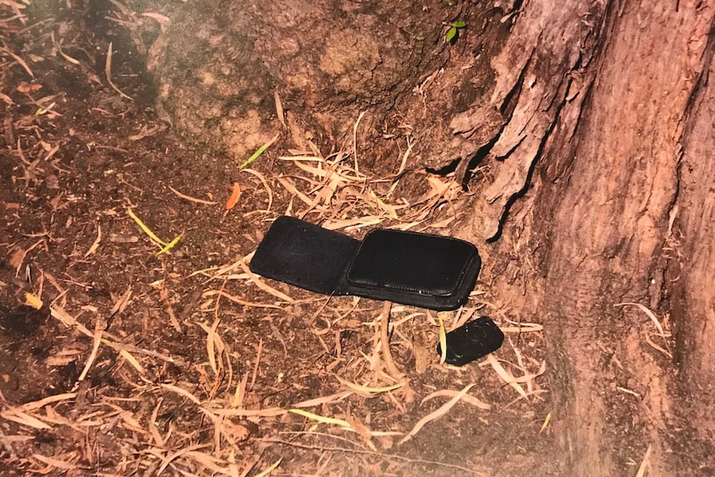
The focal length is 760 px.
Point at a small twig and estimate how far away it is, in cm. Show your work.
Position in the image: (386, 342)
Endpoints: (385, 302), (392, 377)
Span in pixels = sqrt((392 - 385)^2 + (377 - 302)^2) = 75 px
Actual span ≈ 6.9 cm
Depth = focal length * actual span / span in pixels = 760 * 6.9 / 75 = 69.9 cm
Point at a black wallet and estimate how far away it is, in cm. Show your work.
Position in the image: (369, 263)
Endpoints: (256, 250), (477, 275)
Span in pixels = sqrt((477 - 256)^2 + (275 - 250)^2) = 222 px
Actual span ≈ 21.5 cm
Depth = focal length * actual span / span in pixels = 760 * 21.5 / 222 = 73.6 cm
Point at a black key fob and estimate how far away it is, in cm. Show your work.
Position in the image: (472, 341)
Endpoints: (440, 355), (498, 328)
Span in pixels = sqrt((498 - 440)^2 + (355 - 328)^2) = 64 px
Actual span ≈ 5.9 cm
Depth = focal length * actual span / span in pixels = 760 * 5.9 / 64 = 70.1 cm
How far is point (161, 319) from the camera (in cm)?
72.1
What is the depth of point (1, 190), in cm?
76.9
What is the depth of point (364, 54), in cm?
73.6
